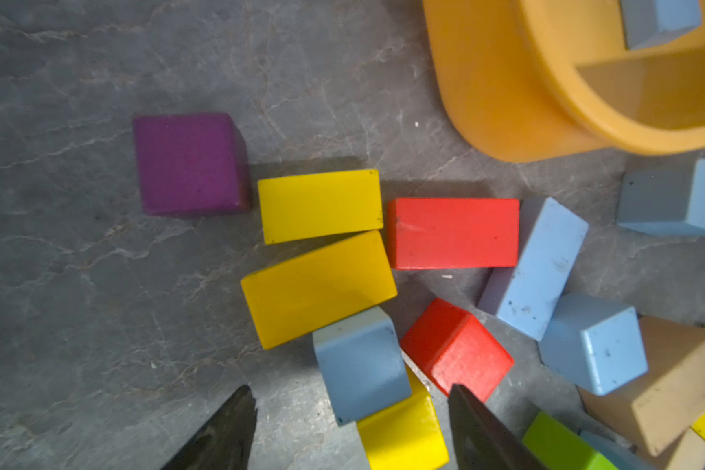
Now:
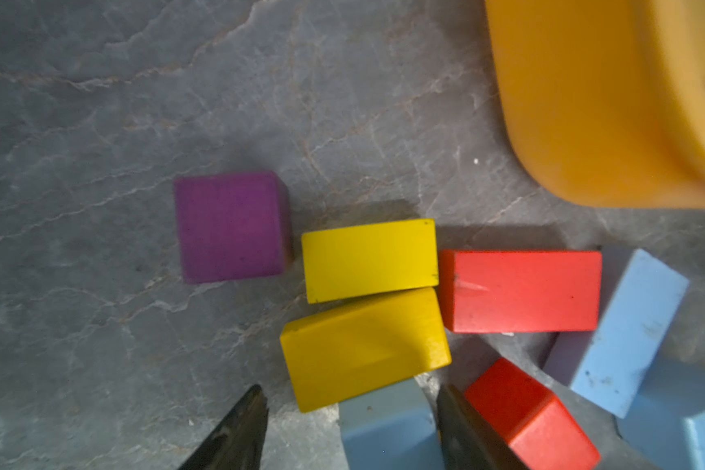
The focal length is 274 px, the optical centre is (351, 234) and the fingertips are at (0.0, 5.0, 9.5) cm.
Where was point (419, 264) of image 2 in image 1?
[366, 208]
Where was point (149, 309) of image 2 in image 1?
[110, 256]
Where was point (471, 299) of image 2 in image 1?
[411, 239]
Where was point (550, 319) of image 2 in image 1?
[478, 256]
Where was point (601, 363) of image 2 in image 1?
[521, 294]
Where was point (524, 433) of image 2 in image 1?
[450, 346]
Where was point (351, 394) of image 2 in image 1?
[310, 329]
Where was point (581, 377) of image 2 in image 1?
[505, 306]
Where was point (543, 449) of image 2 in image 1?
[463, 360]
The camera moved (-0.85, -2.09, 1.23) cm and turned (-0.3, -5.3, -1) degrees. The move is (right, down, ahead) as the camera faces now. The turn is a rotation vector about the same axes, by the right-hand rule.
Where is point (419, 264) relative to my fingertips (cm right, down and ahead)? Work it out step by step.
Same point in image 1: (366, 208)
Lens distortion: small
With the camera's turn undone = (366, 208) rotated by (0.3, 5.3, 1) degrees = (392, 207)
Disparity in y = 207 − 264 = -57 px
Pixels from centre = 207 − 234 = -27 px
Depth = (focal length × move down − pixels from centre × move ahead) ÷ disparity = (274 × (-2.09) − (-27) × 1.23) ÷ (-57) = (-572.66 − (-33.21)) ÷ (-57) = -539.45 ÷ (-57) = 9.5 cm
Right of the camera = (x − centre x) × depth ÷ focal length = (419 − 351) × 9.5 ÷ 274 = 2.4 cm
Down from the camera = (y − centre y) × depth ÷ focal length = (264 − 234) × 9.5 ÷ 274 = 1.0 cm
From the fingertips = (right, down, depth) − fingertips = (2.4, 1.0, 9.5) − (0.0, 5.0, 9.5) = (2.4, -4.0, 0.0) cm
Is that point where the fingertips would close? no
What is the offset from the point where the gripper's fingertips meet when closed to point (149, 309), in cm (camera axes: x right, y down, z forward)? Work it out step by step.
Same point in image 1: (110, 256)
Lens distortion: small
With the camera's turn undone = (110, 256) rotated by (0.3, 5.3, 1) degrees = (151, 249)
Disparity in y = 249 − 309 = -60 px
Pixels from centre = 249 − 234 = 15 px
Depth = (focal length × move down − pixels from centre × move ahead) ÷ disparity = (274 × (-2.09) − 15 × 1.23) ÷ (-60) = (-572.66 − 18.45) ÷ (-60) = -591.11 ÷ (-60) = 9.9 cm
Right of the camera ≈ -7.3 cm
Down from the camera ≈ 2.5 cm
From the fingertips = (right, down, depth) − fingertips = (-7.3, 2.5, 9.9) − (0.0, 5.0, 9.5) = (-7.3, -2.5, 0.4) cm
Is that point where the fingertips would close? no
